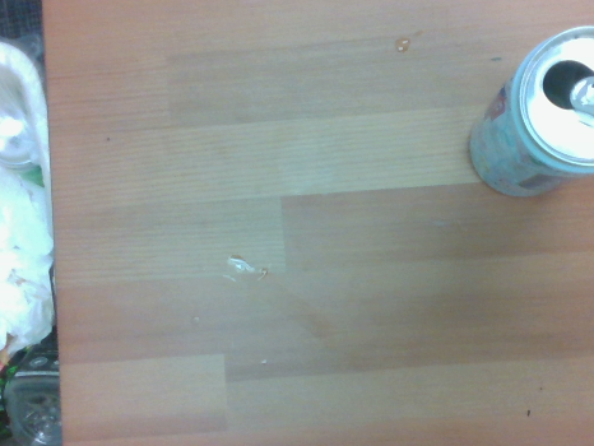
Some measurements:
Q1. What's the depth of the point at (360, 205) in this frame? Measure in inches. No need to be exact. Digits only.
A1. 16

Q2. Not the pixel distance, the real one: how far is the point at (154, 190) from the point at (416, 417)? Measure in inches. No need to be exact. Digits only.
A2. 7

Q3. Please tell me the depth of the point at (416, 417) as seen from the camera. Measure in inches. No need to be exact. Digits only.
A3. 16

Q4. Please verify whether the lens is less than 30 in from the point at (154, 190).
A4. yes

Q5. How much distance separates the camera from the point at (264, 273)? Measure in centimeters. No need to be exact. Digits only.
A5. 42

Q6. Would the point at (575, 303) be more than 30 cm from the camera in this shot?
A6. yes

